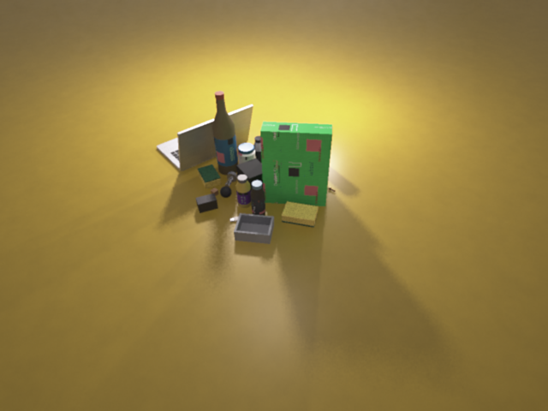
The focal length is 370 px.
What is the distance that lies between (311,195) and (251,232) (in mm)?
242

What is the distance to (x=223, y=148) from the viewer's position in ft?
4.242

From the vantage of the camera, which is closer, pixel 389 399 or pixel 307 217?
pixel 389 399

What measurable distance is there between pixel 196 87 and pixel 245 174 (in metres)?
0.900

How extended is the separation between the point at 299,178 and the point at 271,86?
0.926 m

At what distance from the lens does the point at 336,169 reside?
54.36 inches

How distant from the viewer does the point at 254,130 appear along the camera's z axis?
62.98 inches

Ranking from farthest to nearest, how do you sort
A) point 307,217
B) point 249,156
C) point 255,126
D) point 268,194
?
point 255,126 → point 249,156 → point 268,194 → point 307,217

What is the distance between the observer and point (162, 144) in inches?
59.54

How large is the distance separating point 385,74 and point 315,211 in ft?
3.919

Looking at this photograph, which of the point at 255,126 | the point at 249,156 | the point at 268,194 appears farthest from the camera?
the point at 255,126

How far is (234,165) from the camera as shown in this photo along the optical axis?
135.4cm

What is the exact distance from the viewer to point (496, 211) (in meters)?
1.201

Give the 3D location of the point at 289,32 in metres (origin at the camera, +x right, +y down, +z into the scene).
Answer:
(0.107, -1.166, 2.530)

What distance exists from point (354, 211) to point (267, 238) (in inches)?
12.24

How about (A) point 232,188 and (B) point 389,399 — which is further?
(A) point 232,188

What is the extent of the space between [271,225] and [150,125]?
2.818 ft

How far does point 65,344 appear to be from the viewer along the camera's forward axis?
0.891 meters

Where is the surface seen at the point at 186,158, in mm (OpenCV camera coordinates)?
(-317, -169, 1352)

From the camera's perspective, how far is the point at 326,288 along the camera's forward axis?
995mm

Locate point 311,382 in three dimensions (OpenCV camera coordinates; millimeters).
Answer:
(81, 384, 814)

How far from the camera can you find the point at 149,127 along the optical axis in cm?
163.9
